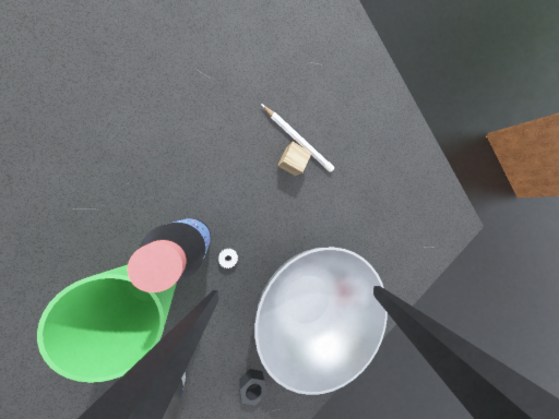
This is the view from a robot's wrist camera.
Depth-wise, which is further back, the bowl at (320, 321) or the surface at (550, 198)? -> surface at (550, 198)
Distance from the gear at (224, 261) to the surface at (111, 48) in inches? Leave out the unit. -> 11.2
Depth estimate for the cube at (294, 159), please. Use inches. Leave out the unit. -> 10.7
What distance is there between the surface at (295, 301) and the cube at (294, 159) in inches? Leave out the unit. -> 7.9
